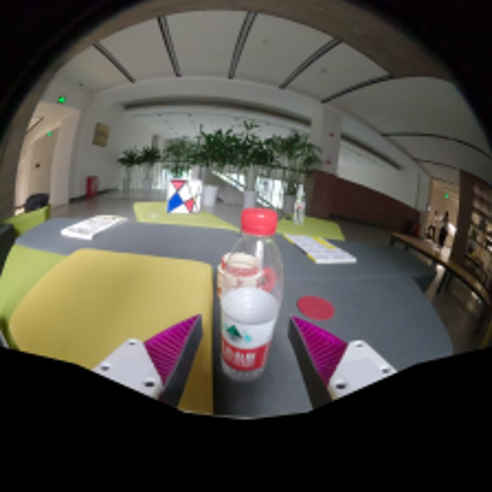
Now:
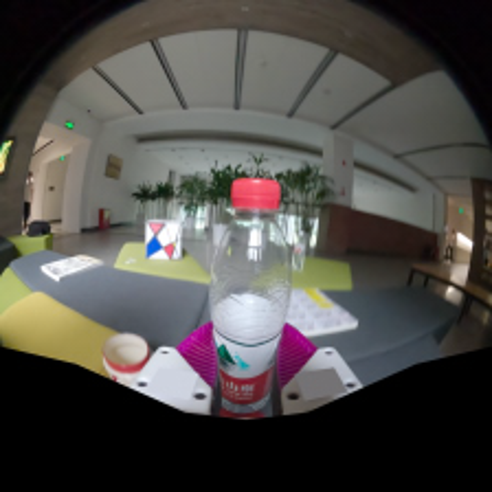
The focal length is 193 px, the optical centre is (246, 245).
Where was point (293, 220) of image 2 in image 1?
[279, 184]
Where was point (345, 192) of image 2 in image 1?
[331, 161]
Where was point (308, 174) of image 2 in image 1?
[297, 142]
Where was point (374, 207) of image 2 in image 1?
[357, 178]
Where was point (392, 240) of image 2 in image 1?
[373, 210]
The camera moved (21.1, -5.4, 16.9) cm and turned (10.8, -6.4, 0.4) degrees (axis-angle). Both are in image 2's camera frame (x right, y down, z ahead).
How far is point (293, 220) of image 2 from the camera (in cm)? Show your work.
Same point in image 1: (279, 184)
Lens distortion: small
Without the rotation = (279, 184) rotated by (-10.8, 6.4, -0.4) degrees = (300, 221)
Disparity in x = 300 - 293 = 7 px, too small to triangulate
Estimated depth ≈ 797.7 cm
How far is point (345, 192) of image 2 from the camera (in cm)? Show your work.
Same point in image 1: (331, 161)
Lens distortion: too large to triangulate
Estimated depth ≈ 397.7 cm
